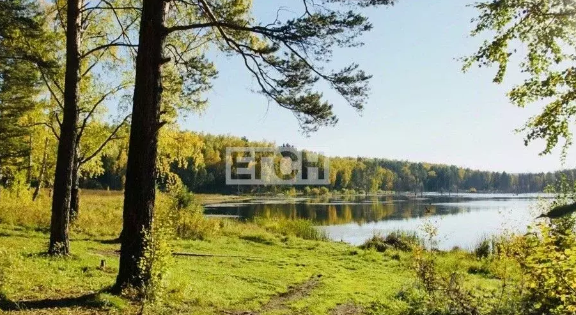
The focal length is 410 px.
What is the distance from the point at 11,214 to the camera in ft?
49.3

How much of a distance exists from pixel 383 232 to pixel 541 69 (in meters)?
21.0

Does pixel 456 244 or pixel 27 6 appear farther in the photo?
pixel 456 244

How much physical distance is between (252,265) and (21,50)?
940 centimetres

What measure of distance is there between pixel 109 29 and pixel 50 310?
1102cm

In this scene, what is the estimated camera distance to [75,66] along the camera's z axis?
30.3 ft

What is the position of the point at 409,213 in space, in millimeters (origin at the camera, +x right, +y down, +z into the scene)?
(14248, 6625, 48204)

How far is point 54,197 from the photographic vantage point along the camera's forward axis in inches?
367

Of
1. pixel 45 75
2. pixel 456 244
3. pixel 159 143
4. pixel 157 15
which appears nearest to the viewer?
pixel 157 15

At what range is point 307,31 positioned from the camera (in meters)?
7.00

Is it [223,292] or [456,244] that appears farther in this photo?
[456,244]

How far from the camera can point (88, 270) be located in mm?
8126

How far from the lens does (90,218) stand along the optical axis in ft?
57.0

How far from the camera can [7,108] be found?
23.5 meters

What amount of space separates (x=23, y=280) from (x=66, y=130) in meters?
3.80

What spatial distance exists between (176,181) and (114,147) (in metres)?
4.09

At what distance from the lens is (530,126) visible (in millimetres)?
7731

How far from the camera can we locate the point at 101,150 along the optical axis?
17878 mm

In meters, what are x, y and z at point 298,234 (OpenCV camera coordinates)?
(0.59, 4.46, 23.61)

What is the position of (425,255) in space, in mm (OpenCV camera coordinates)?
(3787, 2702, 11309)

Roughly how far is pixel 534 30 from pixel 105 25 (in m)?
12.4

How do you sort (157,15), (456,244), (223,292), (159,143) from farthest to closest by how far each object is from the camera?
(456,244)
(159,143)
(223,292)
(157,15)
